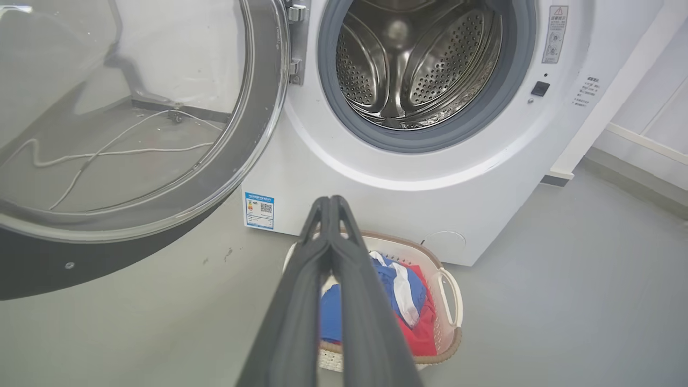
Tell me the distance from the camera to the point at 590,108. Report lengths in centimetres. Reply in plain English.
Approximately 42.7 cm.

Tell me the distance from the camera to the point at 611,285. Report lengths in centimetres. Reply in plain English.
Approximately 76.1 cm.

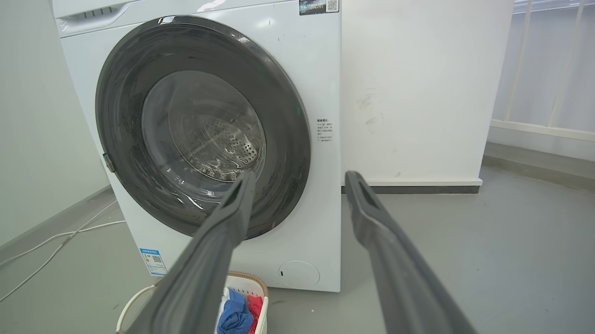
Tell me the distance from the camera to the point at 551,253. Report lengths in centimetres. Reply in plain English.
Approximately 71.7 cm.

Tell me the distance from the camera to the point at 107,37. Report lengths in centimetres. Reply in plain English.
Approximately 44.9 cm.

